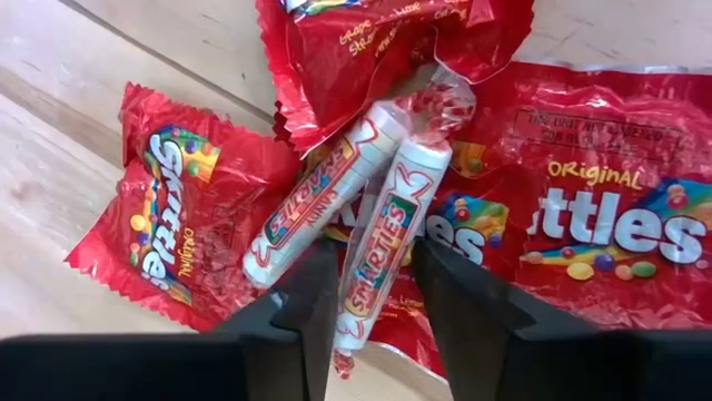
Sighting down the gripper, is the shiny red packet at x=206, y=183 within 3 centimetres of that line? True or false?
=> false
